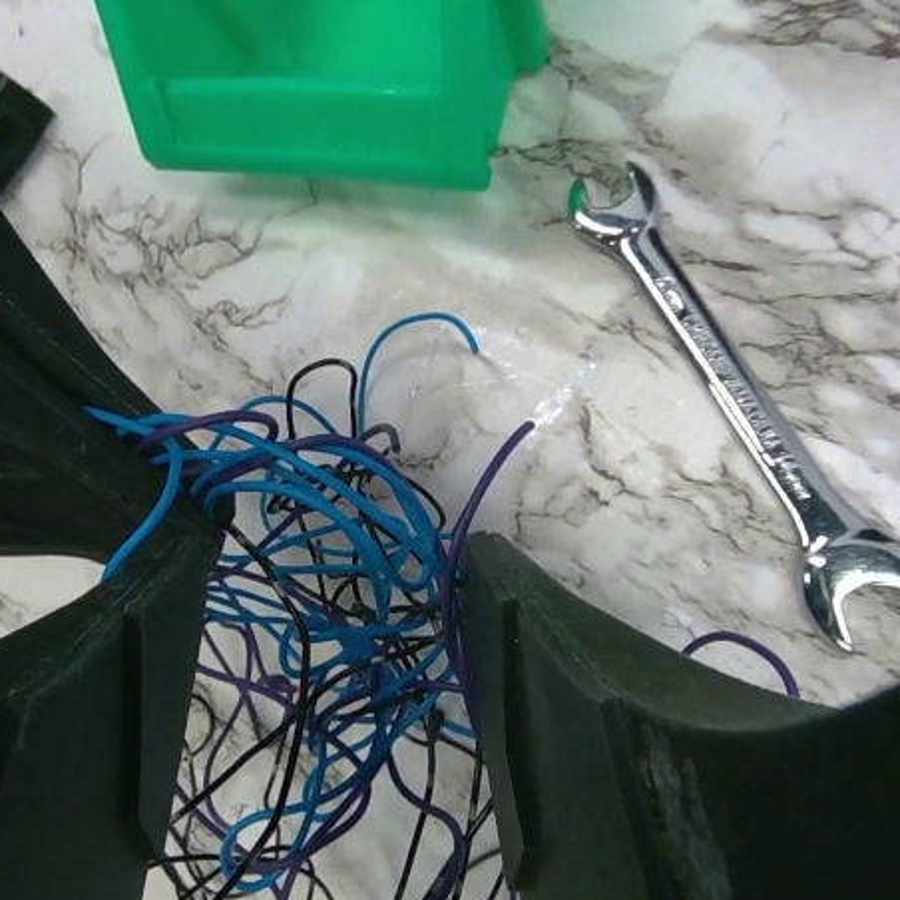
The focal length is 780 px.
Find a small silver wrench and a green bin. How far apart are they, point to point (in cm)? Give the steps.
Small silver wrench: pixel (851, 556), depth ≈ 18.7 cm
Green bin: pixel (303, 102), depth ≈ 22.4 cm
Difference in the image plane ≈ 18.5 cm
Depth difference = 22.4 - 18.7 = 3.7 cm
Distance = √(difference in the image plane² + depth difference²) = √(18.5² + 3.7²) = 18.9 cm
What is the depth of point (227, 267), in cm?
27.8
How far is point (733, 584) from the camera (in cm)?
20.0
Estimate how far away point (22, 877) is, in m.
0.071
